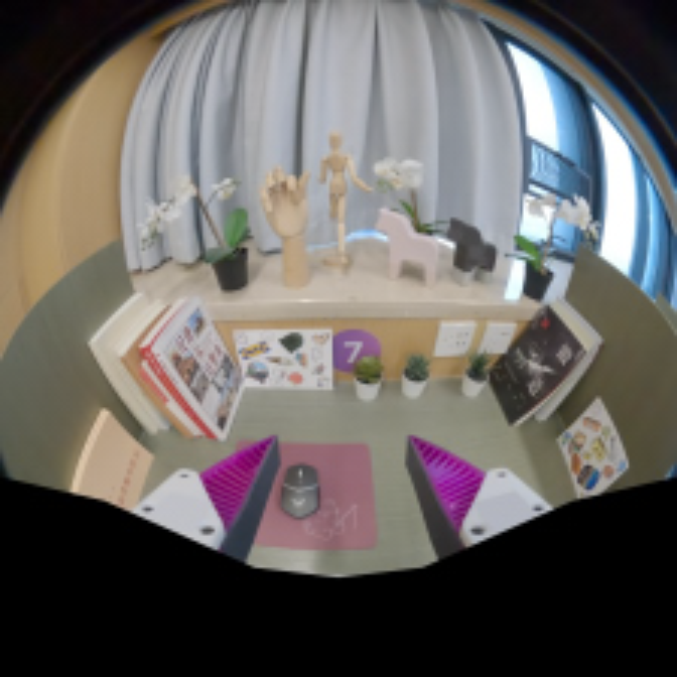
Q1. Say the depth of the surface at 210,445.
A1. Approx. 466 mm.

Q2. Tell which is farther away: the surface at 560,330 or the surface at 442,463.
A2. The surface at 560,330.

Q3. Determine the distance from the surface at 533,463 to the surface at 560,330.
A3. Approx. 295 mm.

Q4. camera distance: the surface at 282,152 less than the surface at 533,463? Return a boolean.
A4. False

Q5. Estimate how far from the lens the surface at 222,506 is.
A5. Approx. 81 mm.

Q6. Estimate the camera's range to the surface at 424,258.
A6. Approx. 515 mm.

Q7. In three-dimensional space, how far apart are the surface at 442,463 and the surface at 282,152?
A7. Approx. 773 mm.

Q8. Estimate the true distance between the surface at 210,445 and the surface at 424,258.
A8. Approx. 592 mm.

